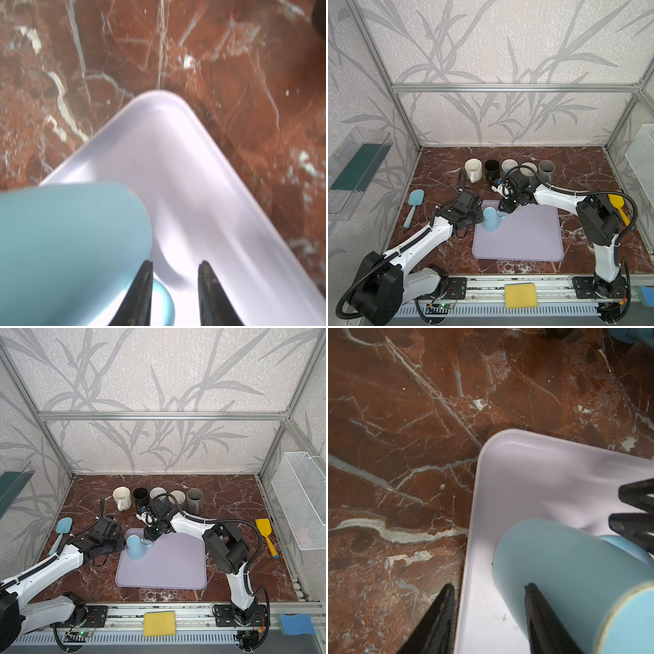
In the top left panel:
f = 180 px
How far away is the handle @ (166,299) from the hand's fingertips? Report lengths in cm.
Roughly 5.8 cm
